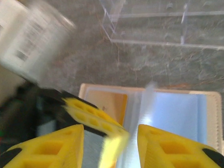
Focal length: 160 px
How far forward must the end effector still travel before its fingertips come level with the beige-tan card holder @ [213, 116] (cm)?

around 3.9 centimeters

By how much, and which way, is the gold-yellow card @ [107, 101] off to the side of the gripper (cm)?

0.4 centimeters to the left

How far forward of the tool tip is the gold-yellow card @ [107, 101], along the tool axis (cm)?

around 8.8 centimeters

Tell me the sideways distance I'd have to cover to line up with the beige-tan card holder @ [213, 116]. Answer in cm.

9.2 centimeters to the right

